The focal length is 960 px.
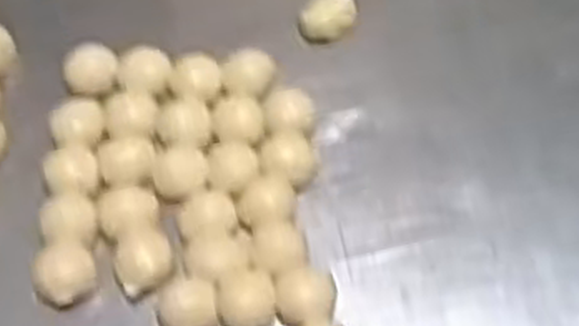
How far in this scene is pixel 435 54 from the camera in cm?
82.1

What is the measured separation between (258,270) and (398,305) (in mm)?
107

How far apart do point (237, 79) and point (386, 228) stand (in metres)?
0.180

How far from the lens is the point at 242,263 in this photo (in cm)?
72.7

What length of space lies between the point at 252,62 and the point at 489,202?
0.232 metres

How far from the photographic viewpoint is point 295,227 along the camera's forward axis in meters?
0.746

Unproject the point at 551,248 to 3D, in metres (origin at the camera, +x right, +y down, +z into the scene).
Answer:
(0.202, 0.067, 0.723)

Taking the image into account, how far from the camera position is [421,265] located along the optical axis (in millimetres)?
729

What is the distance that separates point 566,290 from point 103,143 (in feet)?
1.246

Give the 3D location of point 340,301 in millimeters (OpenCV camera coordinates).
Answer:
(38, 103, 716)

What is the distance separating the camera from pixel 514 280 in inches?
28.14

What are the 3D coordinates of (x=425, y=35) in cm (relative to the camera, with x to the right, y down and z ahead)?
(11.8, -11.2, 82.9)

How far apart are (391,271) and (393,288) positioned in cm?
1.4

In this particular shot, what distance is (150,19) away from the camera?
94.6 centimetres

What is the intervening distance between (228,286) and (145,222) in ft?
0.280

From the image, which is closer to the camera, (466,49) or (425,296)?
(425,296)

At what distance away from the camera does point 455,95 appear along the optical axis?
2.623ft

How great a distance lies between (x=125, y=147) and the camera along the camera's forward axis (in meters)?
0.783

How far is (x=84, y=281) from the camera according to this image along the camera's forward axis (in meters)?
0.736
